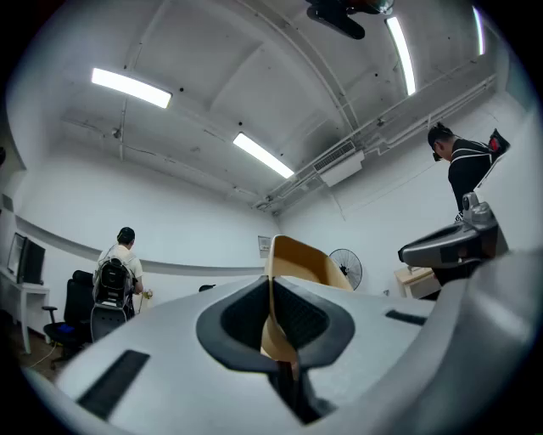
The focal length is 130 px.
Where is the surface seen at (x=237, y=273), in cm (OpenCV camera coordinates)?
(-70.4, 122.0, 249.9)

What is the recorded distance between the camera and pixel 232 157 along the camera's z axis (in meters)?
2.400

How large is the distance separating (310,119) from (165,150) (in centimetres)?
273.0

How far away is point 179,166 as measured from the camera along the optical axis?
79.62 inches

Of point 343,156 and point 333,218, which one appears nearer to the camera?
point 343,156

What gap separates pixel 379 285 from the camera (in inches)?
73.41

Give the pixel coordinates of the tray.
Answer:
(299,262)

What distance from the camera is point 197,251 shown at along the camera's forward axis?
199.2 cm

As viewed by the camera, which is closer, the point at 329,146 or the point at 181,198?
the point at 181,198

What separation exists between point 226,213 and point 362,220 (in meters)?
3.034

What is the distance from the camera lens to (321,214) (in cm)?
313.9

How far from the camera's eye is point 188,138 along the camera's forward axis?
1829 millimetres

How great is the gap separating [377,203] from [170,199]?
414.1 cm

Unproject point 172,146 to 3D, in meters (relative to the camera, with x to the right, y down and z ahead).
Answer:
(-1.816, -1.271, 1.855)

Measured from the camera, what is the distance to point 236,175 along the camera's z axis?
2825 millimetres

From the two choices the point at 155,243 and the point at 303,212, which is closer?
the point at 155,243

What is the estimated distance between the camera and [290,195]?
3.879 meters

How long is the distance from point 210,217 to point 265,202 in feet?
5.155
